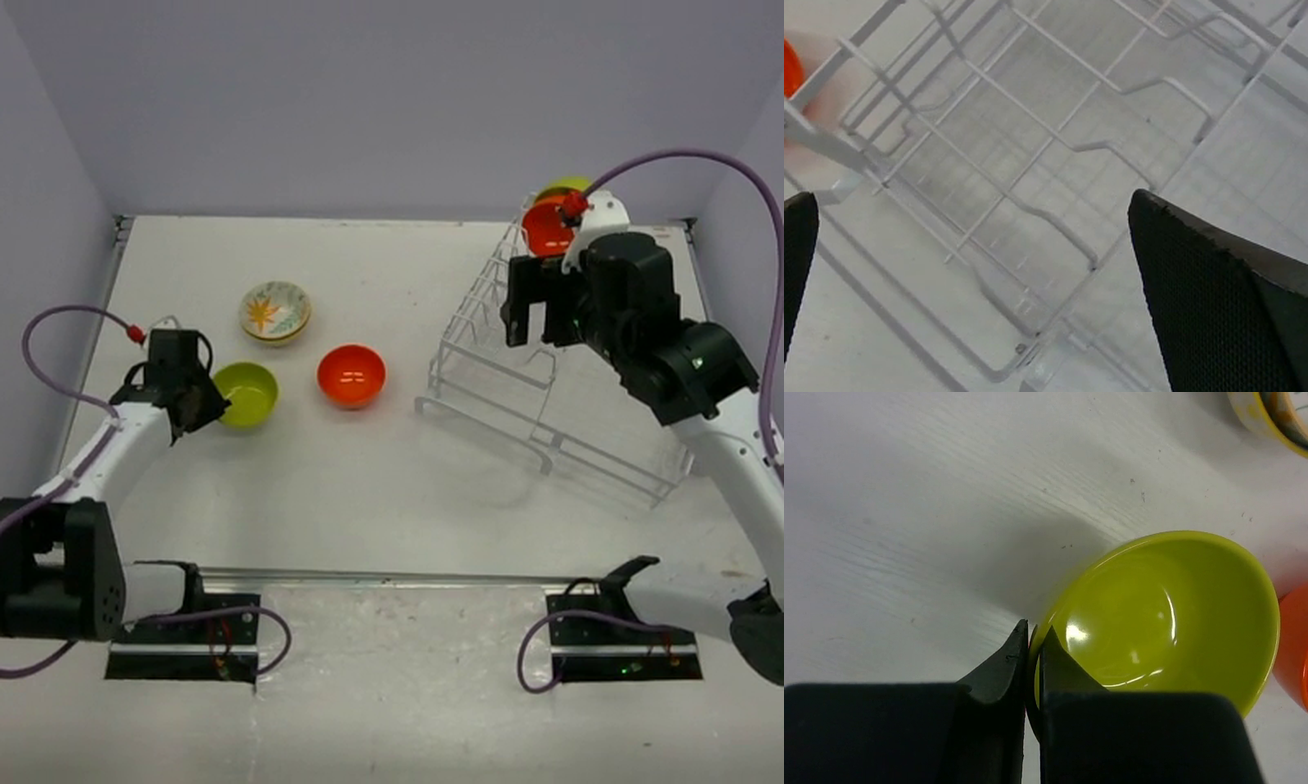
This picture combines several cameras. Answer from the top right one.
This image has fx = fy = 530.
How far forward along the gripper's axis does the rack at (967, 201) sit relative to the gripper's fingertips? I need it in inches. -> Approx. 6.7 inches
